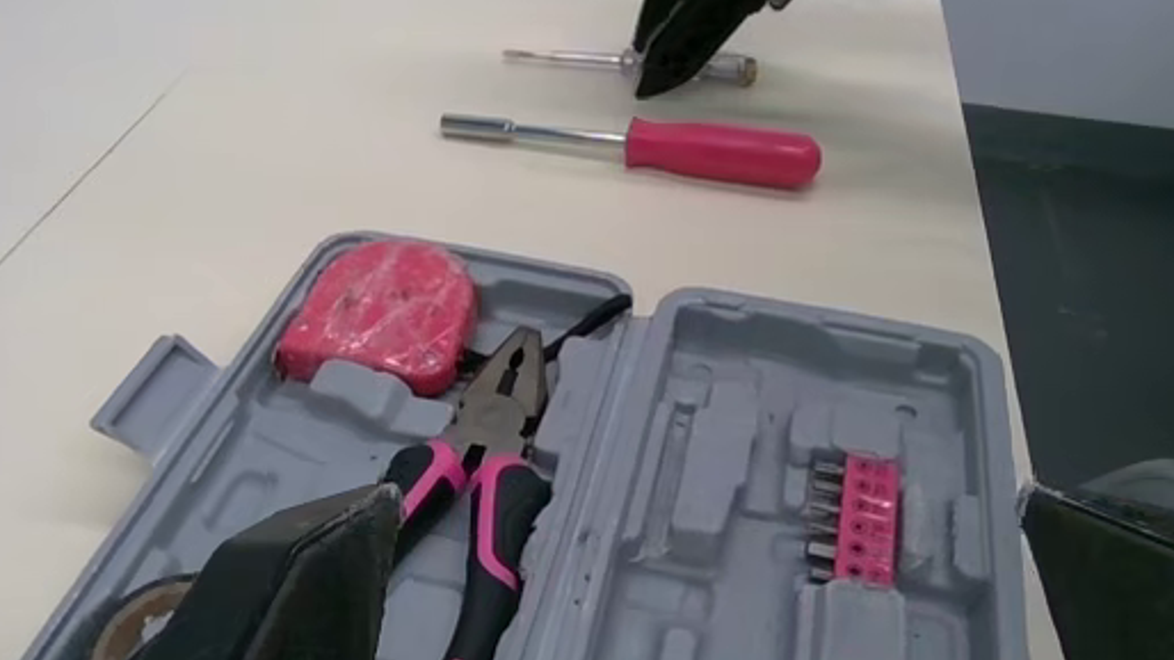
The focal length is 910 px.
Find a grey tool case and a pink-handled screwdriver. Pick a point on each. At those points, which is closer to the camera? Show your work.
Grey tool case: pixel (656, 652), depth ≈ 23.5 cm
Pink-handled screwdriver: pixel (720, 151), depth ≈ 39.5 cm
Comparison: 23.5 < 39.5
Answer: grey tool case
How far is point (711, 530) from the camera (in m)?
0.253
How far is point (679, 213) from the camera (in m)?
0.387
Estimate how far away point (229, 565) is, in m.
0.073
